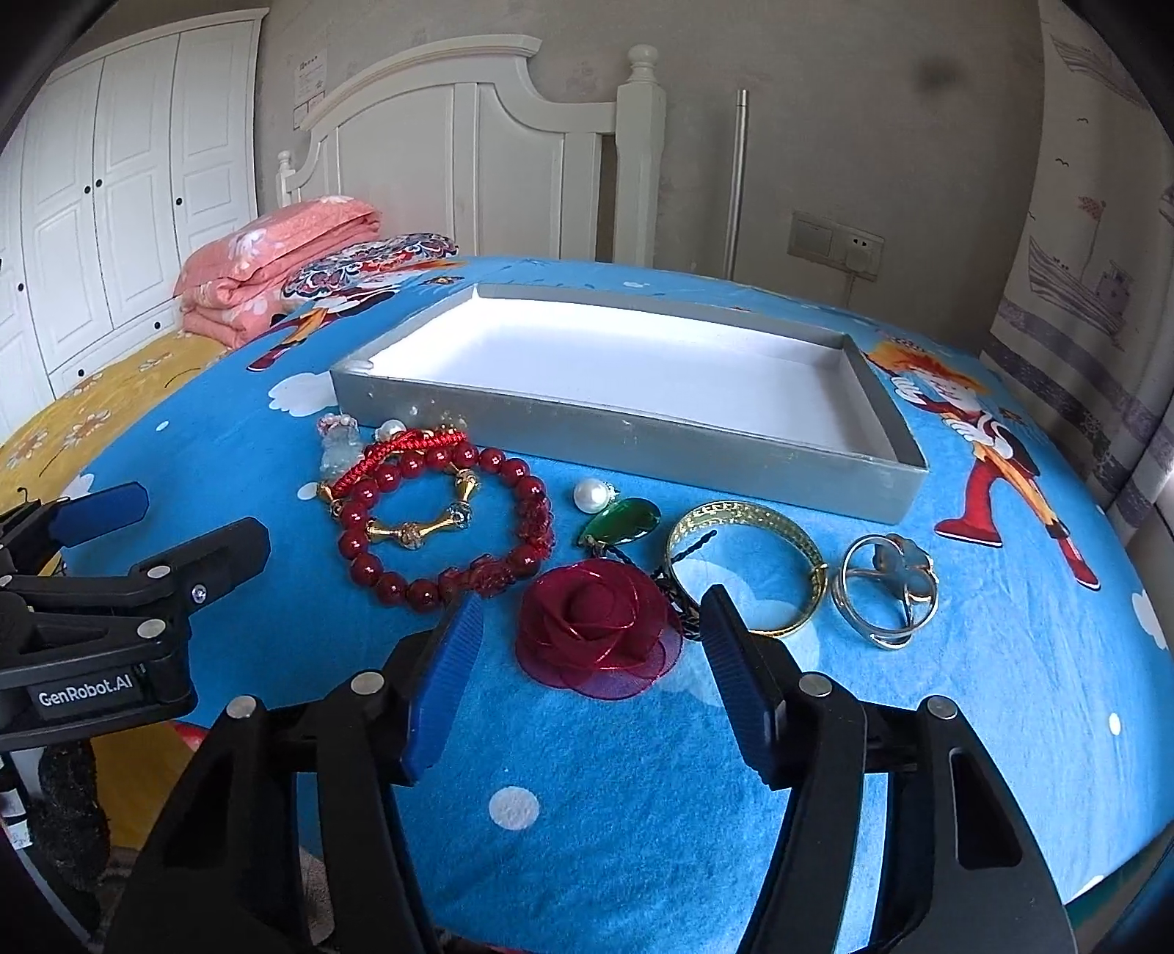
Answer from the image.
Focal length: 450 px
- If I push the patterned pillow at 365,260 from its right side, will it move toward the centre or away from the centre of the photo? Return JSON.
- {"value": "away from the centre"}
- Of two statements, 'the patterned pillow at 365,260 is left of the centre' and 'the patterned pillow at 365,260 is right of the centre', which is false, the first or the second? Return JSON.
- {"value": "the second"}
